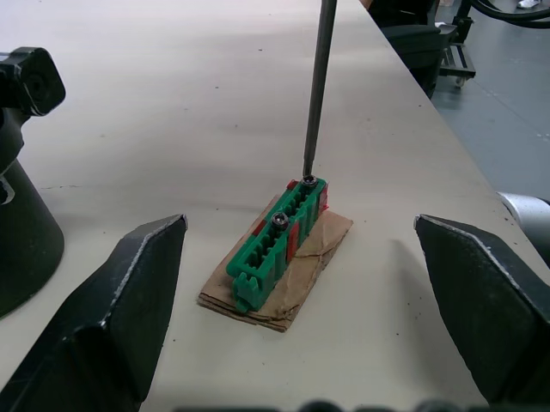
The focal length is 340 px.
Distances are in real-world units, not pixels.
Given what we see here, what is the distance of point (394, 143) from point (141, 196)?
0.371 ft

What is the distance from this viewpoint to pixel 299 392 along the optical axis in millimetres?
79

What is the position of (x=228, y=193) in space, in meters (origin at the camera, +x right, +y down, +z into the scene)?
(-0.018, -0.004, 0.131)

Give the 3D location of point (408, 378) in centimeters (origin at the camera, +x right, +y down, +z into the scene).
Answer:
(3.2, 4.3, 8.1)

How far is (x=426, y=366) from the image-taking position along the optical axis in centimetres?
8.3

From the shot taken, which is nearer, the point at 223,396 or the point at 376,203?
the point at 223,396

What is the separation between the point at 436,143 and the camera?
0.514 ft

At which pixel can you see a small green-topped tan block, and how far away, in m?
(275,244), 0.095 m

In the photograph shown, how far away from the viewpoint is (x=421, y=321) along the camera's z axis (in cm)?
9.2

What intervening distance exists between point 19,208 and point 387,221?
113 mm

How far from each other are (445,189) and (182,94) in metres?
0.145

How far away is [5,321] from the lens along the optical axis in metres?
0.092

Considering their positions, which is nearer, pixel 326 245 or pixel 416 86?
pixel 326 245

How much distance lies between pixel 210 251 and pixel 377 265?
5.3 cm

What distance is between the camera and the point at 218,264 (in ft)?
0.344

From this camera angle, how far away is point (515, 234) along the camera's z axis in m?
0.116

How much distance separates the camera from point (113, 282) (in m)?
0.064

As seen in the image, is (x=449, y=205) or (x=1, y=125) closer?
(x=1, y=125)
